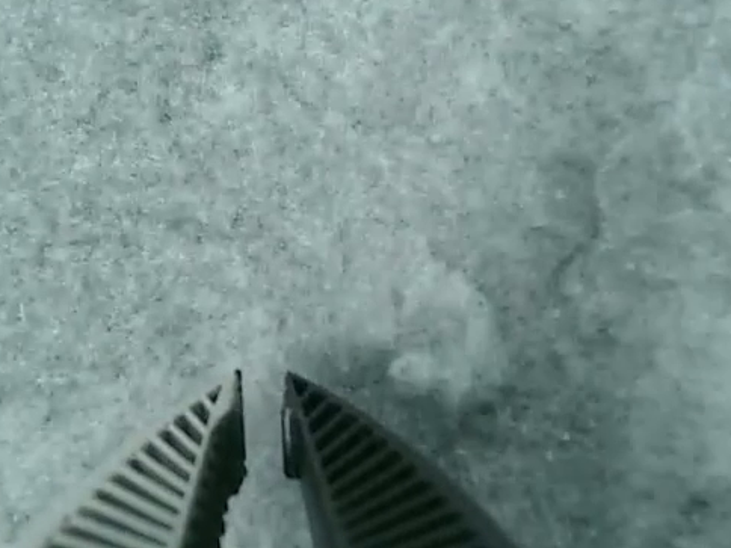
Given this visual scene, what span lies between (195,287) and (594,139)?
9.9 centimetres

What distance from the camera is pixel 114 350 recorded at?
151 mm

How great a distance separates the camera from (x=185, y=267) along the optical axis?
15.7 cm

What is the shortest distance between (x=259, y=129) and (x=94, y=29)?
2.12 inches

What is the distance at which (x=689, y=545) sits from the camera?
0.138 metres

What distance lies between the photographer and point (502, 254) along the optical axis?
15.7 centimetres

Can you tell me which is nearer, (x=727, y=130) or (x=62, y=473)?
(x=62, y=473)

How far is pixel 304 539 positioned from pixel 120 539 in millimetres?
61

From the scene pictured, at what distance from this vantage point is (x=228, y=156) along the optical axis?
166 millimetres

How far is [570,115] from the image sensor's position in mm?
168

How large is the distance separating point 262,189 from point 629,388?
0.093 metres

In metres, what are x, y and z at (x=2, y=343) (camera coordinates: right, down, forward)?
(-0.084, 0.016, 0.152)

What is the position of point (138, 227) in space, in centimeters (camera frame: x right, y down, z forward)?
(-5.4, -1.1, 16.0)

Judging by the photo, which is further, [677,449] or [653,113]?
[653,113]

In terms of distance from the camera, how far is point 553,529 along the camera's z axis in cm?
13.9

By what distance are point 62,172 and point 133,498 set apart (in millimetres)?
101

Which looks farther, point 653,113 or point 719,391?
point 653,113

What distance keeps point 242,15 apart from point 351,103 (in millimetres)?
39

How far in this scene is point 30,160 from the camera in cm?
16.6

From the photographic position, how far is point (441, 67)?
17.2cm

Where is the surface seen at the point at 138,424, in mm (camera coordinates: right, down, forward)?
(-50, 33, 146)
